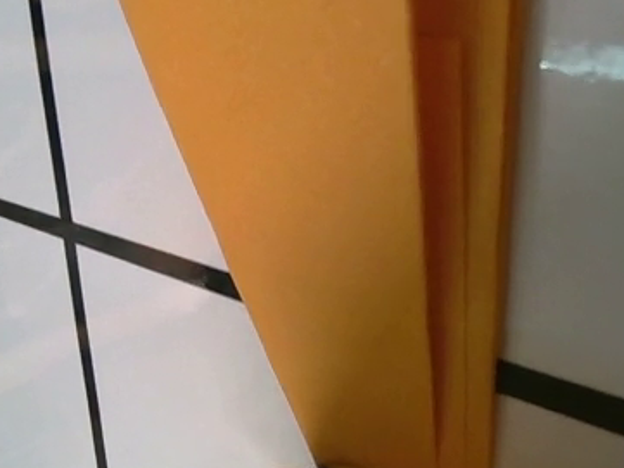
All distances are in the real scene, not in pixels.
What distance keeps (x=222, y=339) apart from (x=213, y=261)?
1.2cm

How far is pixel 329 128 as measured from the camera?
0.228 feet

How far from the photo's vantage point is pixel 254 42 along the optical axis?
0.07 meters

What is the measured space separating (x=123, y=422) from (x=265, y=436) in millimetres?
40

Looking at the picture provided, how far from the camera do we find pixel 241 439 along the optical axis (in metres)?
0.10

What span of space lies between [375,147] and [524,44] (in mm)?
16

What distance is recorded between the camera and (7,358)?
155mm

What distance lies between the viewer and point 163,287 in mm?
107

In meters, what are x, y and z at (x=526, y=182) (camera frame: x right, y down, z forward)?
(0.020, -0.005, 0.065)

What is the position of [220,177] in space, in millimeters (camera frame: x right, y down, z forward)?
(-11, -7, 82)

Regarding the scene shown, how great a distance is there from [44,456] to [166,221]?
0.282 feet

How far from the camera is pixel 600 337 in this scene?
0.06 m

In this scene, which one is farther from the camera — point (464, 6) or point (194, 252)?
point (194, 252)

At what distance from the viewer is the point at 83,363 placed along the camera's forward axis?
13.2 centimetres

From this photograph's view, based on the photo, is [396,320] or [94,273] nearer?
[396,320]

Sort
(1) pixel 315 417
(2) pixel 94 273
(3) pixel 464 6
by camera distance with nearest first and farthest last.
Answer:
1. (3) pixel 464 6
2. (1) pixel 315 417
3. (2) pixel 94 273

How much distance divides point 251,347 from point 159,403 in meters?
0.03

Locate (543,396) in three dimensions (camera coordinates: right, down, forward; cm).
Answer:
(2.4, 1.7, 6.9)

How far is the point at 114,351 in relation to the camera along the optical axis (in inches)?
4.82

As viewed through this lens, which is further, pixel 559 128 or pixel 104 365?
pixel 104 365

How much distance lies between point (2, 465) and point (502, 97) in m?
0.17

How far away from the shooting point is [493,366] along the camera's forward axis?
0.07 m

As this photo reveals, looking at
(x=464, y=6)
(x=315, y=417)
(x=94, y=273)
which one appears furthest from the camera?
(x=94, y=273)
